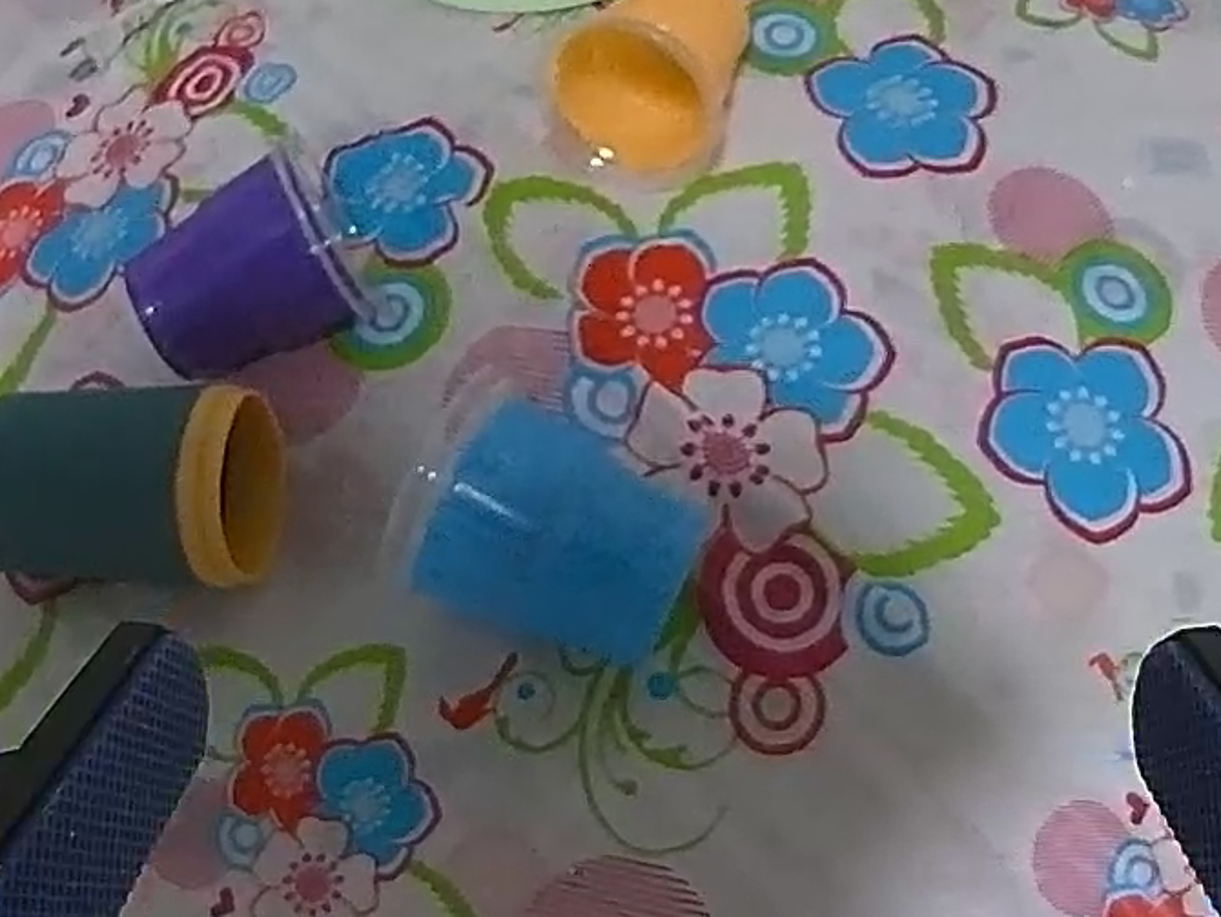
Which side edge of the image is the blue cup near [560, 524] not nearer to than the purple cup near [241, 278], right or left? Left
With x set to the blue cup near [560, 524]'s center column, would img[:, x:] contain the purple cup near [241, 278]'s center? No
